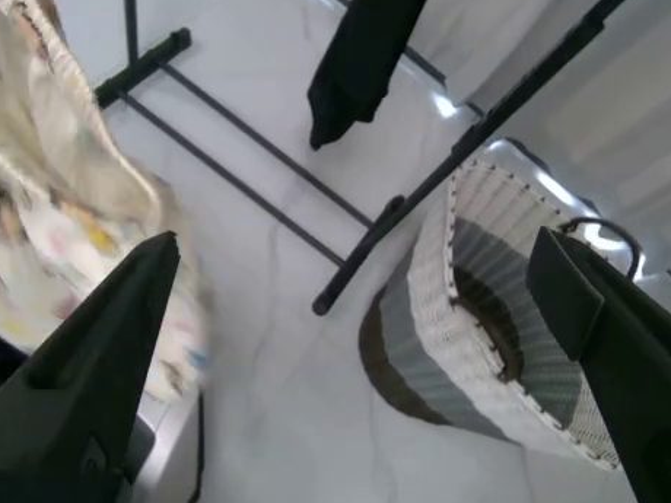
**Question:** The spot at pixel x=111, y=57 is how far from the camera?
**Answer:** The camera sees the spot at pixel x=111, y=57 at a depth of 115.9 centimetres.

**Question:** Please tell me the depth of the spot at pixel x=248, y=82 as seen from the camera.
**Answer:** The spot at pixel x=248, y=82 is at a depth of 127.3 centimetres.

**Question:** What is the depth value of the spot at pixel x=496, y=298?
**Answer:** Looking through the camera, the spot at pixel x=496, y=298 is about 107.2 centimetres away.

**Question:** depth of the spot at pixel x=302, y=426
**Answer:** The distance from the camera to the spot at pixel x=302, y=426 is 99.5 centimetres.

**Question:** Can you measure the spot at pixel x=302, y=426 to the spot at pixel x=111, y=57?
**Answer:** The estimated distance from the spot at pixel x=111, y=57 to the spot at pixel x=302, y=426 is 100.0 centimetres.

**Question:** what's the real distance the spot at pixel x=344, y=295 to the spot at pixel x=248, y=82
**Answer:** The straight-line distance between the spot at pixel x=344, y=295 and the spot at pixel x=248, y=82 is 63.3 centimetres.

**Question:** Can you tell me which is farther away, the spot at pixel x=344, y=295 or the spot at pixel x=302, y=16?
**Answer:** Of the spot at pixel x=344, y=295 and the spot at pixel x=302, y=16, the more distant from the viewpoint is the spot at pixel x=302, y=16.

**Question:** Tell me the distance between the camera and the spot at pixel x=591, y=129.
**Answer:** The distance from the camera to the spot at pixel x=591, y=129 is 133.4 centimetres.

